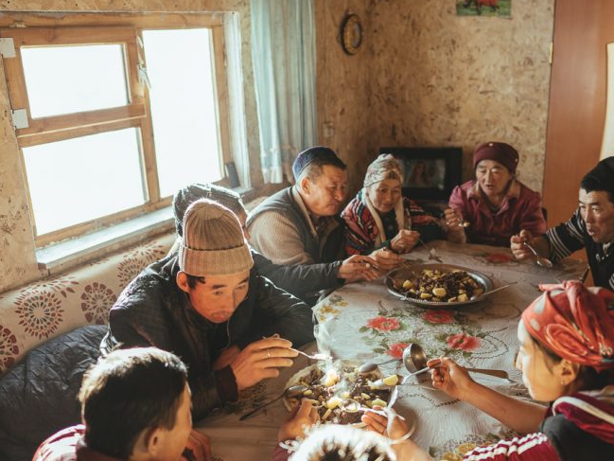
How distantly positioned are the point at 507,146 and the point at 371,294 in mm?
1489

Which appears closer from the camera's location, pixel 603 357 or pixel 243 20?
pixel 603 357

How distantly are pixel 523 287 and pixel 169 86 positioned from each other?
8.23 ft

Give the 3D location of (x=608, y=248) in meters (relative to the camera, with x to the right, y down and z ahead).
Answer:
(1.29, 0.08, 2.35)

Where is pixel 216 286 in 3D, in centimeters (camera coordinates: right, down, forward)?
(-27, 17, 179)

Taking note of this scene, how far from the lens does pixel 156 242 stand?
3.24m

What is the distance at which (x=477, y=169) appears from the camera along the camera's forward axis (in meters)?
3.32

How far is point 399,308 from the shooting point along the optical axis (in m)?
2.25

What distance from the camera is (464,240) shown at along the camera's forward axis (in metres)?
3.10

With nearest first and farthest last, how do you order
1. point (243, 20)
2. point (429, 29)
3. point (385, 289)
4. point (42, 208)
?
point (385, 289)
point (42, 208)
point (243, 20)
point (429, 29)

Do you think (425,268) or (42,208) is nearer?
(425,268)

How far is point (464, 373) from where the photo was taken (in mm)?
1600

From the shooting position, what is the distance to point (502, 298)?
2267 millimetres

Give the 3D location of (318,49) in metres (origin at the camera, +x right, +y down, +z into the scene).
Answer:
(0.10, -1.45, 4.58)

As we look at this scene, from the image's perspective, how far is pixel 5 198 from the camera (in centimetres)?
273

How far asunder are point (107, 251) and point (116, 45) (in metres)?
1.13

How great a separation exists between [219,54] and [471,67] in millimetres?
2134

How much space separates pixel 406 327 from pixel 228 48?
256cm

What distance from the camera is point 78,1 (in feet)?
9.42

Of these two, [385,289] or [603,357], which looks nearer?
[603,357]

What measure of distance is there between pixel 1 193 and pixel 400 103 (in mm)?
3428

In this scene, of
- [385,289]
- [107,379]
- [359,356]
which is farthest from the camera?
[385,289]

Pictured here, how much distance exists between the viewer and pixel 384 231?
3.07m
